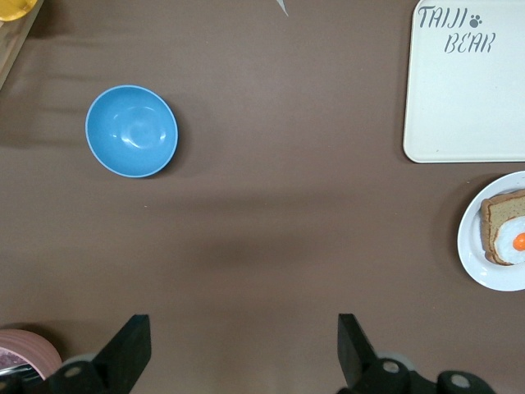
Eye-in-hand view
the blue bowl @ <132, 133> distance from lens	51 centimetres.
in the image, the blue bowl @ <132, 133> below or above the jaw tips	Above.
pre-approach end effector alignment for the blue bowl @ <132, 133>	Left by 20 centimetres / up by 14 centimetres.
